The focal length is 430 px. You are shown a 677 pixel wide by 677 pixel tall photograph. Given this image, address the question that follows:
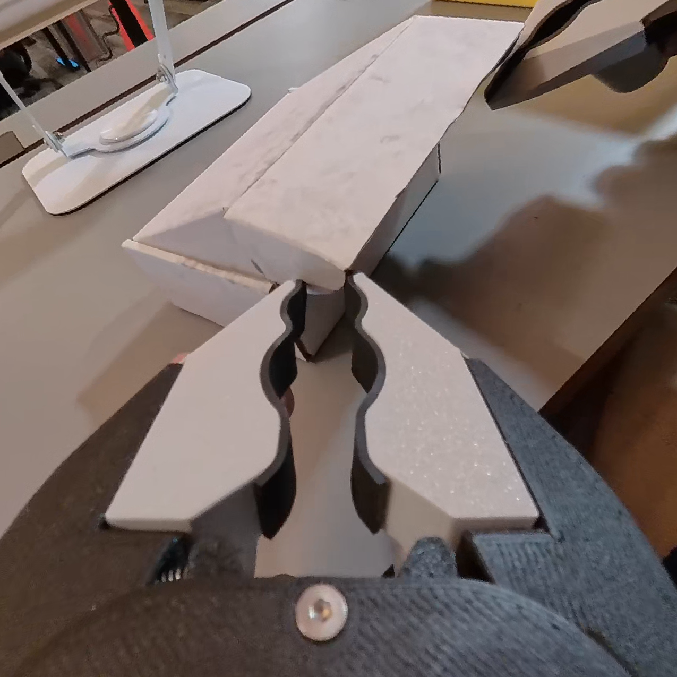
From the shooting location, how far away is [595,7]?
0.172 metres

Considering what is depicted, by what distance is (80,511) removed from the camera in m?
0.065

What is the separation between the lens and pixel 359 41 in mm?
428

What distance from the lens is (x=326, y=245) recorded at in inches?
5.22

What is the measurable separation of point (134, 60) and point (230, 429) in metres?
0.712

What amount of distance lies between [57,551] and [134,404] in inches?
1.14

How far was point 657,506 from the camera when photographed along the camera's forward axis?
0.209 metres

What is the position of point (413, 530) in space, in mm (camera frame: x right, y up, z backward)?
(12, -31, -71)

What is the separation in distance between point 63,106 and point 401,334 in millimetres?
651

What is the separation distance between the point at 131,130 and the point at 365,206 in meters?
0.378

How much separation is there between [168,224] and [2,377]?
0.552 ft

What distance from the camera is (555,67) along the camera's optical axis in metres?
0.186

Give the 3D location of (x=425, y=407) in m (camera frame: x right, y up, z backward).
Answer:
(0.017, -0.013, -0.085)

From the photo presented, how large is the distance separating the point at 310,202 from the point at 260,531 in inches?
4.10

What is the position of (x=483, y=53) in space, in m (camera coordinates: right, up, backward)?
(0.061, 0.122, -0.179)

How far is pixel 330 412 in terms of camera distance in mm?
193

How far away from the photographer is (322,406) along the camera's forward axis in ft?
0.643

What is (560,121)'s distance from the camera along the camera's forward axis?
0.273m
